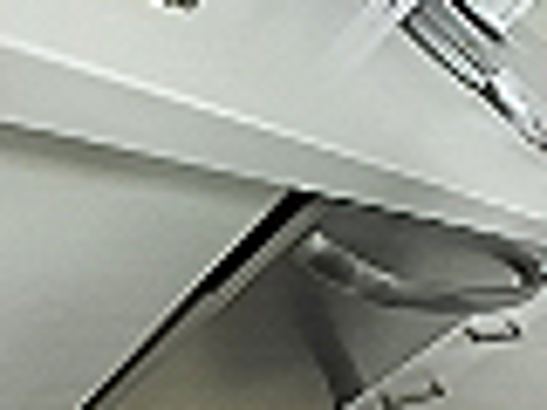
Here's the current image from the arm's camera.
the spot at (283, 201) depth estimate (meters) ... 0.505
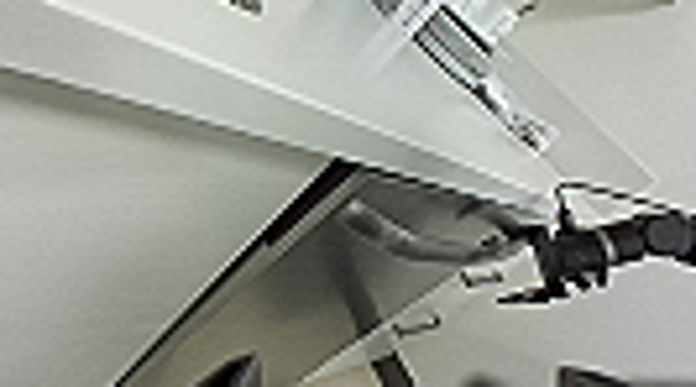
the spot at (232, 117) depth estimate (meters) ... 0.303
